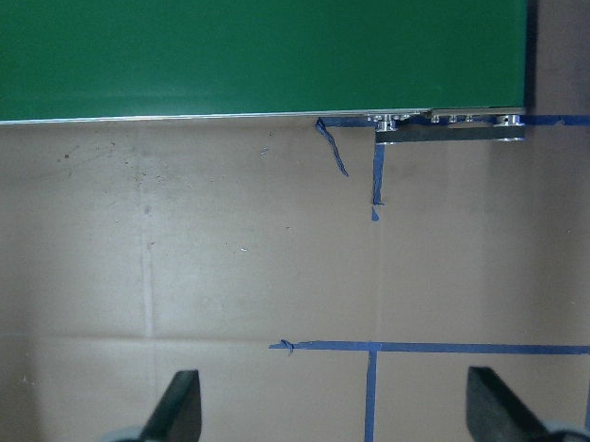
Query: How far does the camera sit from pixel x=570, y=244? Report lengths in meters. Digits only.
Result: 0.447
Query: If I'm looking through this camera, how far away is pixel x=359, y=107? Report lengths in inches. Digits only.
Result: 14.6
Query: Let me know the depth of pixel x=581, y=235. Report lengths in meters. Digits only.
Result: 0.445
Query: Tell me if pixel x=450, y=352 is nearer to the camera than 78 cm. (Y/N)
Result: Y.
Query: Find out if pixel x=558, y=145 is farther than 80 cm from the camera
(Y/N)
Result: N.
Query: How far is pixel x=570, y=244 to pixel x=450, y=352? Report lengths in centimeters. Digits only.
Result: 16.7
